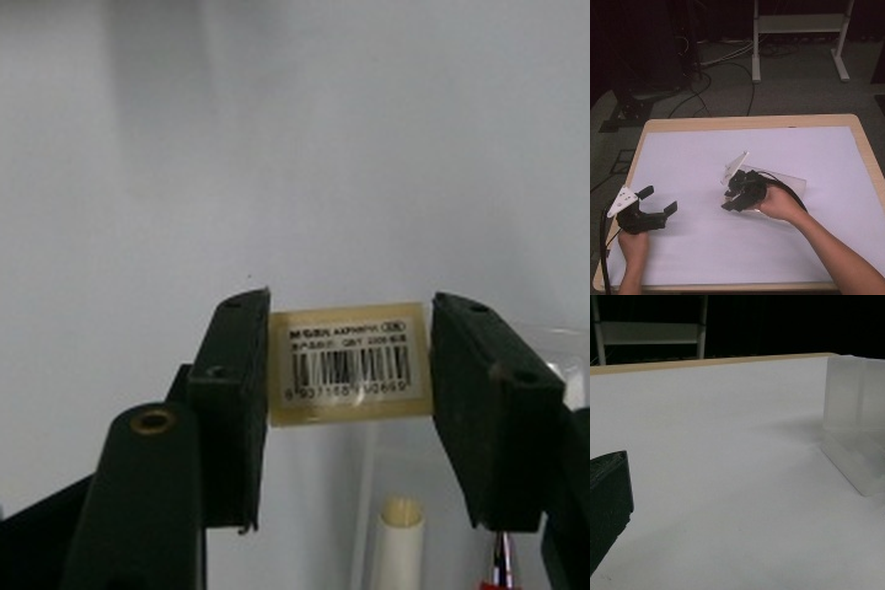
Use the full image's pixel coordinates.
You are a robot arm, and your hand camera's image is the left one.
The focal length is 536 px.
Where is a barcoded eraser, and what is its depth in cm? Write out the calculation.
Pixel: (348, 365)
Edge pixels: (345, 308), (352, 421)
Span in pixels = sqrt((352 - 345)^2 + (421 - 308)^2) = 113 px
Real span: about 2.0 cm
Depth = focal length * real span / span in pixels = 536 * 2.0 / 113 = 9.5 cm
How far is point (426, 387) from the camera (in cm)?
9.1
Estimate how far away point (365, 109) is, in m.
0.208
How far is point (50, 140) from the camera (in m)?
0.204
